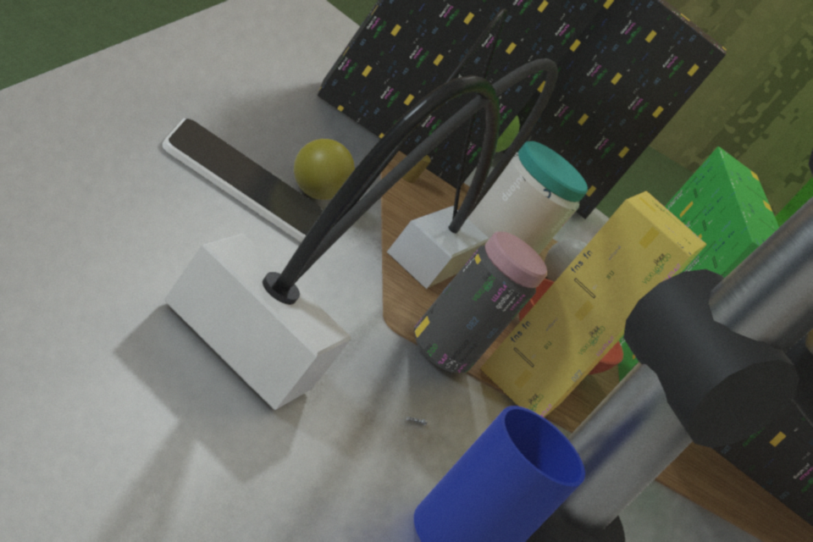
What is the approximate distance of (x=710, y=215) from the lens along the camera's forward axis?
4.228 feet

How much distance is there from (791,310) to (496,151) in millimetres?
776

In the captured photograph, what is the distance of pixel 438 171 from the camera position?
4.476 ft

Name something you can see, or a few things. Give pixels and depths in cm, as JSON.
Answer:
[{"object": "phone", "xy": [242, 178], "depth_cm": 105.0}, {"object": "mug", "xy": [502, 483], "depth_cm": 77.6}]

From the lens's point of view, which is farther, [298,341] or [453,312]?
[453,312]

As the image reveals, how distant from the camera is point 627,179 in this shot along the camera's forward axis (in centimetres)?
473.8

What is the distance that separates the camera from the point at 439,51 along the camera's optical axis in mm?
1301

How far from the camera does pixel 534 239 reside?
120.0cm

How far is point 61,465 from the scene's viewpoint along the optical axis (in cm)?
66.3

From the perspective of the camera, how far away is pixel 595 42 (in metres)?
1.519

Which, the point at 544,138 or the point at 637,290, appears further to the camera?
the point at 544,138

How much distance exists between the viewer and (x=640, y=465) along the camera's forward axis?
85.1cm

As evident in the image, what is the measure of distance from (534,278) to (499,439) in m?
0.223

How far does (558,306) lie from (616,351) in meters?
0.185

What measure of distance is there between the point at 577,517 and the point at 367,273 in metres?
0.312

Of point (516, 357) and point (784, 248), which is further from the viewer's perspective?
point (516, 357)

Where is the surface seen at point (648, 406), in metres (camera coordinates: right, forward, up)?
(0.168, 0.836, -0.094)

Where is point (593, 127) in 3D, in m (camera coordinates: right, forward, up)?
(0.241, 1.551, 0.185)
